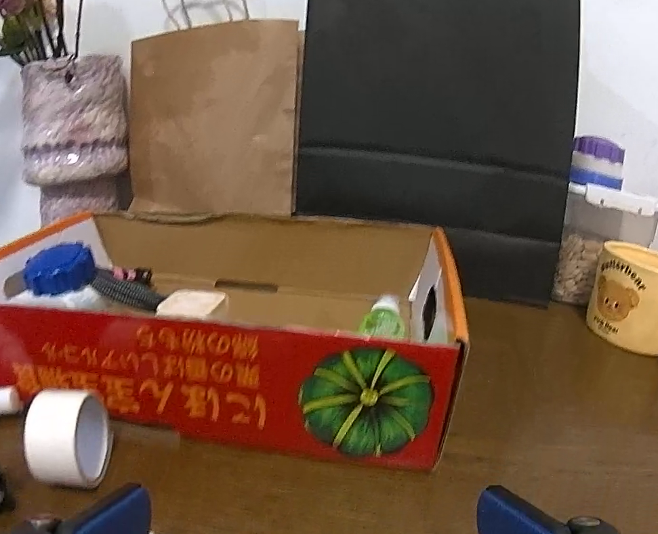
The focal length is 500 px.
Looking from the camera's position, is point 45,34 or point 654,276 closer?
point 654,276

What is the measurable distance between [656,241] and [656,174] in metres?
0.087

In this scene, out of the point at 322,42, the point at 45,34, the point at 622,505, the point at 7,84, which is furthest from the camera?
the point at 7,84

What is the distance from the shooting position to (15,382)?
0.816 feet

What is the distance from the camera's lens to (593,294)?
16.60 inches

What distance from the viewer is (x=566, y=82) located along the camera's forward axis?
1.331ft

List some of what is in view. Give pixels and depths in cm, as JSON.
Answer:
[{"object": "blue-capped white jar", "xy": [61, 274], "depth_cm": 30.8}, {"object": "yellow bear mug", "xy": [646, 307], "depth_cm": 36.6}, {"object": "green bottle", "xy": [382, 318], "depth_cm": 32.7}, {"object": "white tape roll", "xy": [66, 436], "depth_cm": 18.3}, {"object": "red cardboard box", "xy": [193, 382], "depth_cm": 22.8}]

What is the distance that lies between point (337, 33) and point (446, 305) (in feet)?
0.989

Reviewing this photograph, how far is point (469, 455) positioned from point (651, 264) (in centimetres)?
32.1

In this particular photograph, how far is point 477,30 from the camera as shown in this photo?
414 mm

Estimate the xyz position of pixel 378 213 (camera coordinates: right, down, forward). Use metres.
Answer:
(0.046, -0.051, 0.474)

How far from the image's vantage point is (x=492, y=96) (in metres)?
0.427

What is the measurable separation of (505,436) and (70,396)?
0.752 ft

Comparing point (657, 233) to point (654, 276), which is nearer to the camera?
point (654, 276)

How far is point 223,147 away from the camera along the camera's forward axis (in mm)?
523

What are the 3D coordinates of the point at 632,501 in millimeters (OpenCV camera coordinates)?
(160, 112, 205)

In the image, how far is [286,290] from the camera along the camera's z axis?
45.2 cm

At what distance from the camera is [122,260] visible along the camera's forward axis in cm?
47.0
